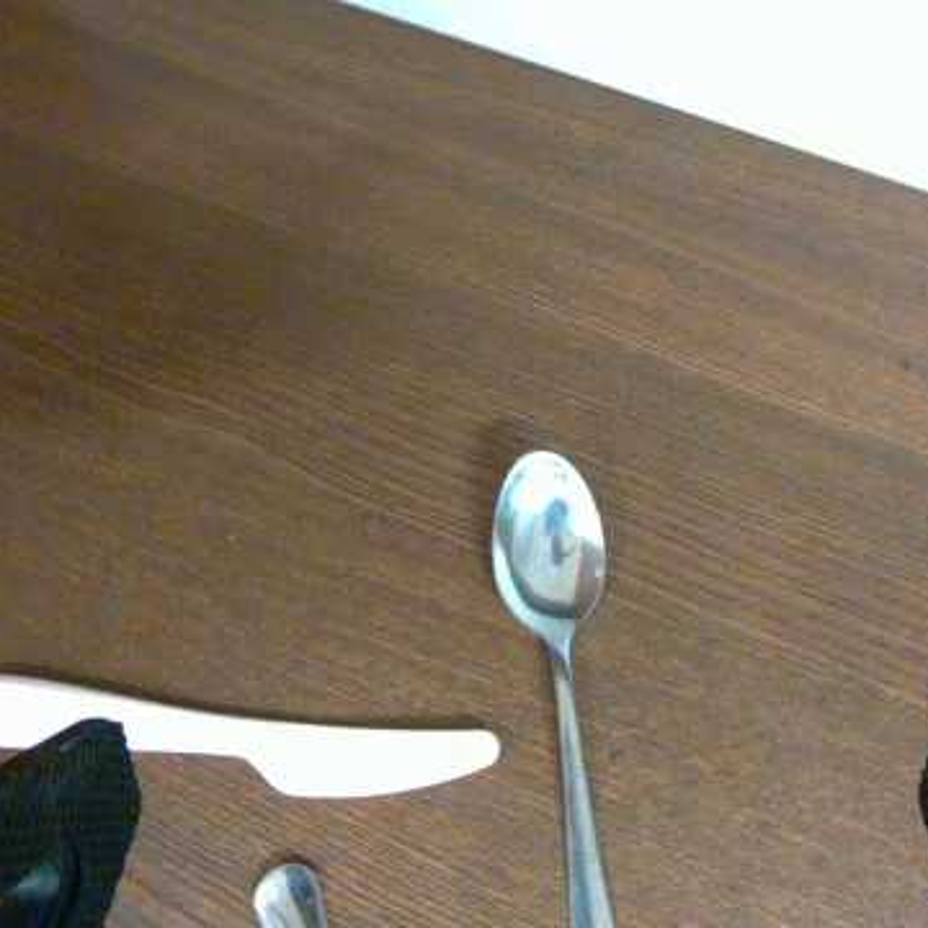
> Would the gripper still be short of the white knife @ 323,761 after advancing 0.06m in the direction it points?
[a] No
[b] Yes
[b] Yes
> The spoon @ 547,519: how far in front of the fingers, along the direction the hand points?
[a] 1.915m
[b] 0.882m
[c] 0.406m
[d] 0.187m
[d] 0.187m
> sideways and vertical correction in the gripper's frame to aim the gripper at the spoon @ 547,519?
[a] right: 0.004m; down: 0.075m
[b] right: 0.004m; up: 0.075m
[a] right: 0.004m; down: 0.075m
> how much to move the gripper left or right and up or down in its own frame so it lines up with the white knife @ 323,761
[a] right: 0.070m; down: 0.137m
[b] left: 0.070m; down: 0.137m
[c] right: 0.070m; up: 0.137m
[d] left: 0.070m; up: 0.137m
[b] left: 0.070m; down: 0.137m
